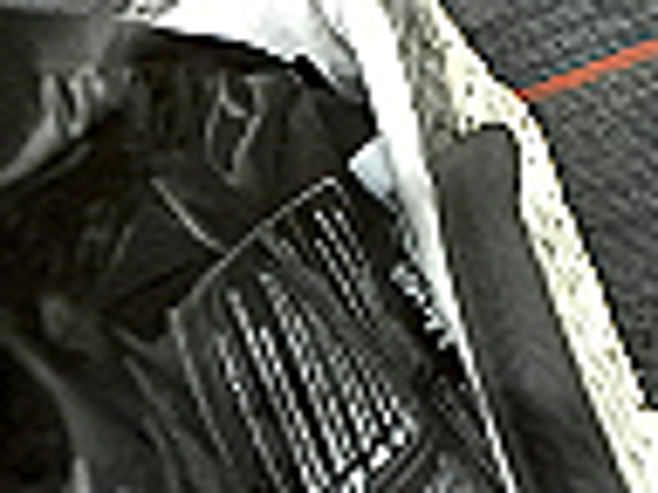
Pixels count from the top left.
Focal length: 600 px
What is the true 3D distance from point (647, 140) to point (627, 3)?
7.0 centimetres
Along the viewing direction, how far away is point (469, 10)?
31.7 centimetres
What's the depth of point (565, 58) in this frame?
29.1 centimetres
